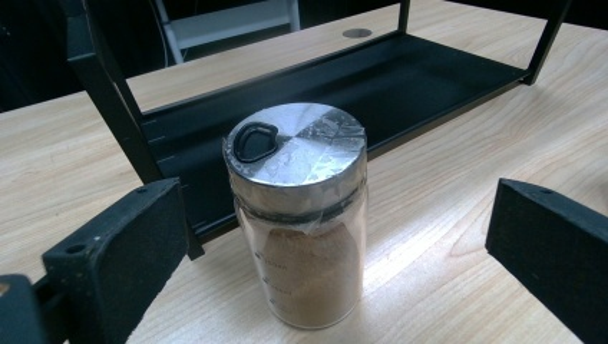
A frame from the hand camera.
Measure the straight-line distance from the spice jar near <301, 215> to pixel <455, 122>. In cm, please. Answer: 25.0 cm
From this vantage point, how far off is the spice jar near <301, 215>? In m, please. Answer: 0.104 m
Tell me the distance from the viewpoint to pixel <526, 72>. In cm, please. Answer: 32.3 cm
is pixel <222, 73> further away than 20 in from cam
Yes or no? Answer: no
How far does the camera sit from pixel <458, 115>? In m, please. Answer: 0.300 m
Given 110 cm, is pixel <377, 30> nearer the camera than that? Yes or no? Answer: yes
